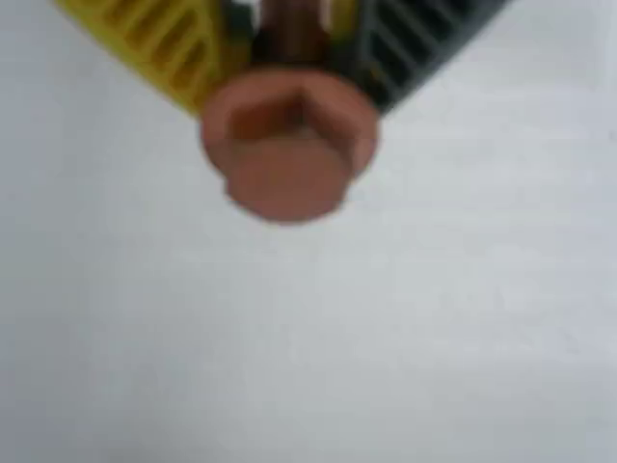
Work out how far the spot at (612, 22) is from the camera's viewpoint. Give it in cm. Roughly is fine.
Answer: roughly 26 centimetres
